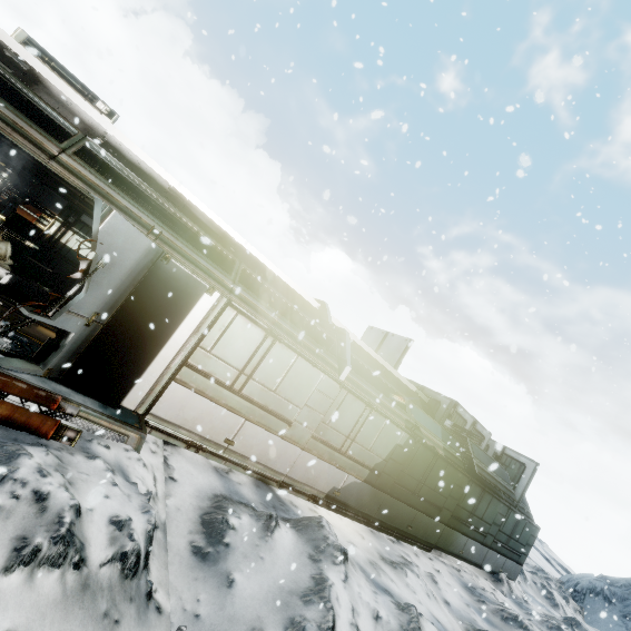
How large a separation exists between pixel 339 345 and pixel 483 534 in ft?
33.5

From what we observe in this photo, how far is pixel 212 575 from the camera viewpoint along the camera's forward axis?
4.81 metres

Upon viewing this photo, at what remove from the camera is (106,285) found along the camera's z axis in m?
5.73

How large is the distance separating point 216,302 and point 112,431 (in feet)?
9.18

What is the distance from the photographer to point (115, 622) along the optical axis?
3.40 meters

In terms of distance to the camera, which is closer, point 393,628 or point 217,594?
point 217,594

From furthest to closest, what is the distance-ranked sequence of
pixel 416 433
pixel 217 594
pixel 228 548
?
pixel 416 433
pixel 228 548
pixel 217 594

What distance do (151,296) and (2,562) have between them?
14.0 ft

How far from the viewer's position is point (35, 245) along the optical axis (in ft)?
39.4

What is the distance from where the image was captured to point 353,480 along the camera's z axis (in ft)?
31.7

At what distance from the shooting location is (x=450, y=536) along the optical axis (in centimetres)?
1255

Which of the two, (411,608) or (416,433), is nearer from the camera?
(411,608)

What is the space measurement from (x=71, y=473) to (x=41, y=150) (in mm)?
4847

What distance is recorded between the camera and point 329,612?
16.3ft

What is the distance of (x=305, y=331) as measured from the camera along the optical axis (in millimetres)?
14417

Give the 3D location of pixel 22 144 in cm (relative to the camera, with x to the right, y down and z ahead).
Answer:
(-439, -257, 536)

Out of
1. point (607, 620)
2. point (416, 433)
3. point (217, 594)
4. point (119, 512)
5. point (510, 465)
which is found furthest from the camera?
point (607, 620)

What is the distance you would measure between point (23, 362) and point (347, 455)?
23.7 ft

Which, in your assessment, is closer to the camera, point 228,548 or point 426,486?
point 228,548

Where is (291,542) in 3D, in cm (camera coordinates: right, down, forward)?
(-40, 378, 600)

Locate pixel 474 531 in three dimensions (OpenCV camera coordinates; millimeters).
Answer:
(5933, 8038, 13317)

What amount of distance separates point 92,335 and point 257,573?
14.8 ft

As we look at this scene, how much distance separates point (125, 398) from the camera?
6568mm
